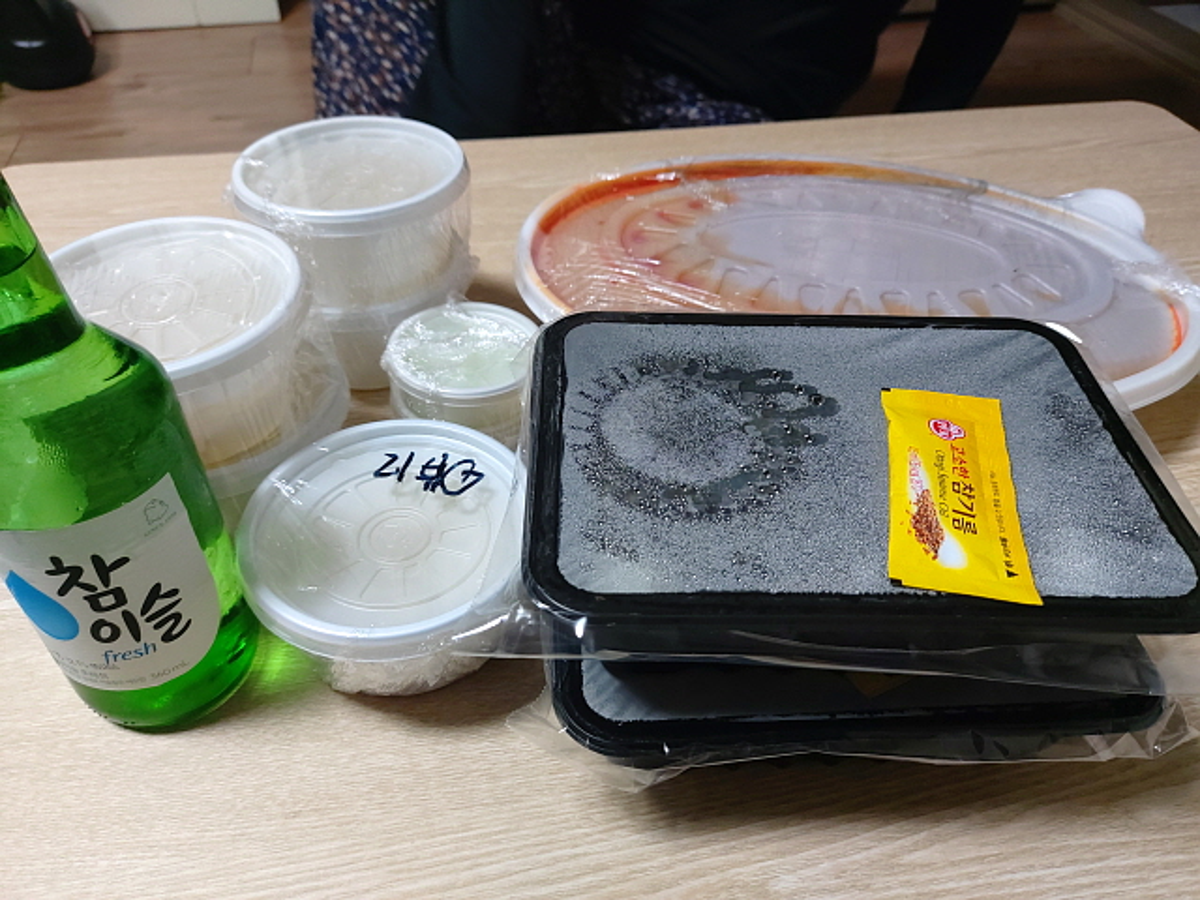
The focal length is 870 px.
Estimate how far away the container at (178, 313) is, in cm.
35.1
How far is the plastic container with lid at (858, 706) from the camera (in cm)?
33.7
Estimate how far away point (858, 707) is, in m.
0.311
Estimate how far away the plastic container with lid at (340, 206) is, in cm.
43.0
